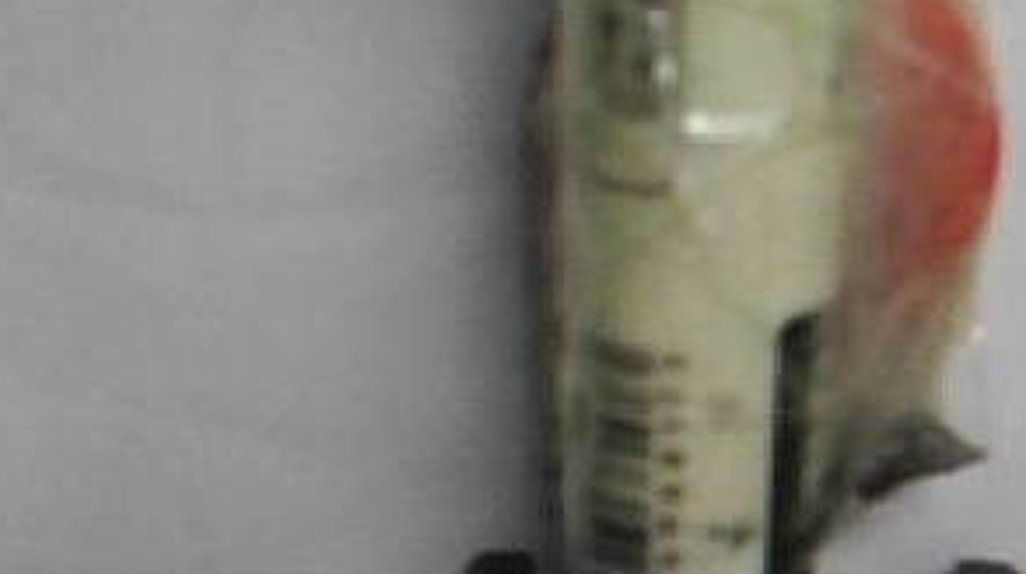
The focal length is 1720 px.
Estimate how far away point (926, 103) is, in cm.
10.1
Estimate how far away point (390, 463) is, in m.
0.12
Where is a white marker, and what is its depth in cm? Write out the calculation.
Location: (702, 103)
Endpoints: (560, 250), (840, 264)
Size in the image = √((840 - 560)² + (264 - 250)²) = 280 px
Actual size ≈ 1.5 cm
Distance = focal length · actual size / size in the image = 1720 · 1.5 / 280 = 9.2 cm
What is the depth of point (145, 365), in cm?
11.4
